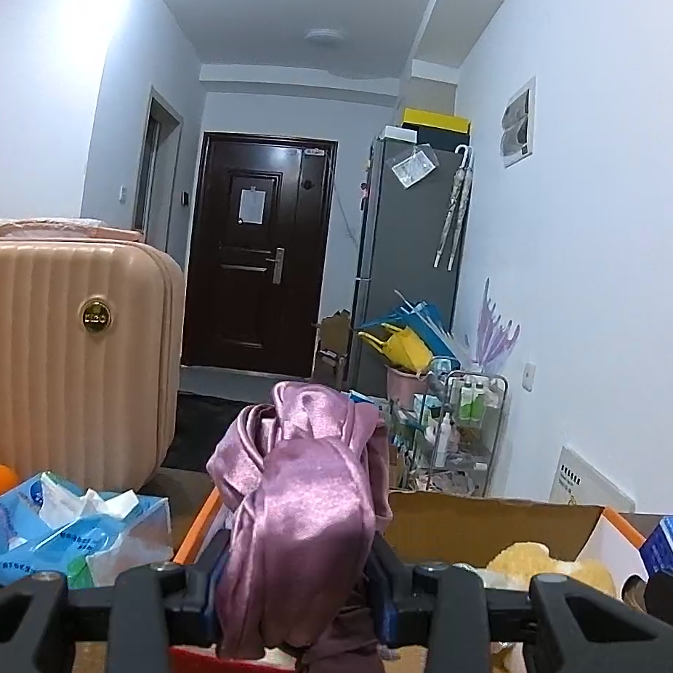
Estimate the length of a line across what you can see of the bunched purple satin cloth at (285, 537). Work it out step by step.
Real size: about 3.1 cm
Edge pixels: (229, 540), (377, 533)
Size in the image = sqrt((377 - 229)^2 + (540 - 533)^2) = 148 px
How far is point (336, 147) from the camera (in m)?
4.179
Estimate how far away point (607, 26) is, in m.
1.103
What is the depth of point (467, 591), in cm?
9.2
